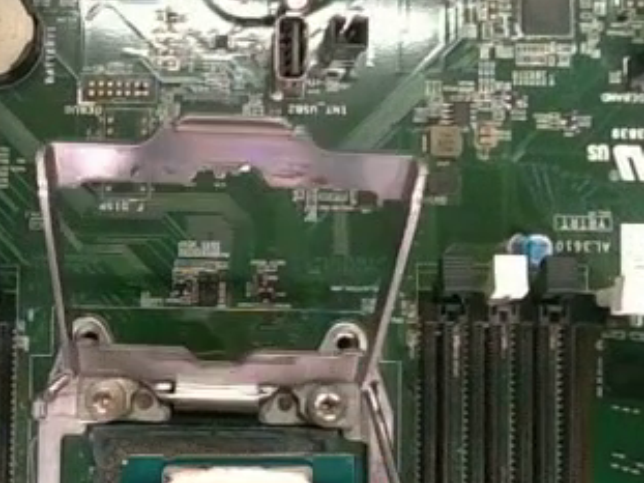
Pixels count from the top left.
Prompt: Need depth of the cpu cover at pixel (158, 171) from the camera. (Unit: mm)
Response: ~177mm

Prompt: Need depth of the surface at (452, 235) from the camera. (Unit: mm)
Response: ~185mm

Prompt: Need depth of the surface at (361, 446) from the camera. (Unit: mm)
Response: ~174mm

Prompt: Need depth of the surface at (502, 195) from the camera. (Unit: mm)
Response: ~188mm

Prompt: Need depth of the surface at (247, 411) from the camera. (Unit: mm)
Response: ~169mm

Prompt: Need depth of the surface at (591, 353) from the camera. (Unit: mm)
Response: ~179mm

